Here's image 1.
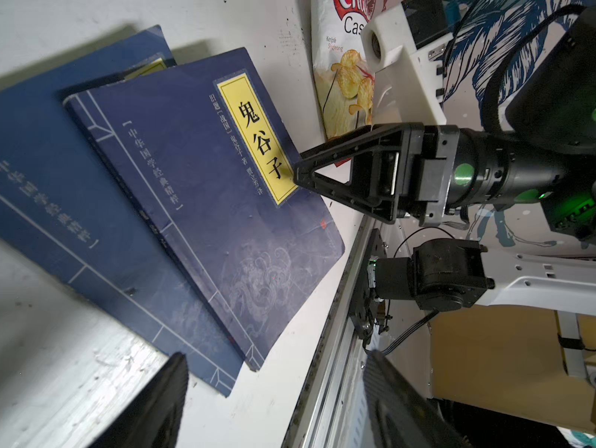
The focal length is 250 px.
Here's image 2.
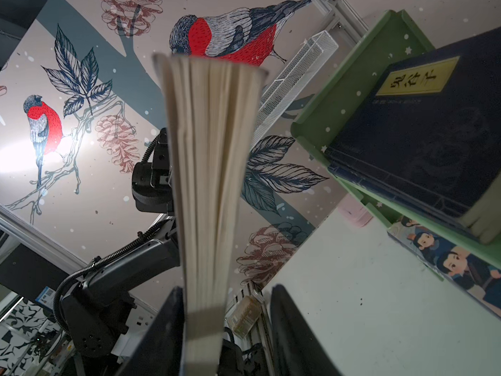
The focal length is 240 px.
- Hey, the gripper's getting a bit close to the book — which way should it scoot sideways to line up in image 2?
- right
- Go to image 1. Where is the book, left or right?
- left
